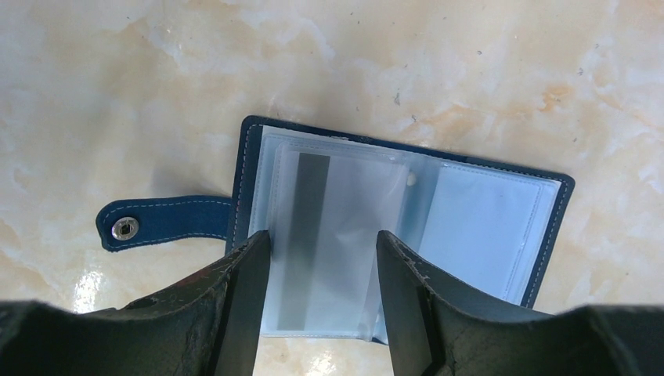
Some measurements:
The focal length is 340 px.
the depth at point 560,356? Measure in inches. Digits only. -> 1.5
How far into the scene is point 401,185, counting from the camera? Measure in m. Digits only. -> 0.153
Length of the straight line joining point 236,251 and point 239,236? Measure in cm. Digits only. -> 4.5
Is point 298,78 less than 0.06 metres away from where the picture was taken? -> No
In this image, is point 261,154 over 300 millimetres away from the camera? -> No
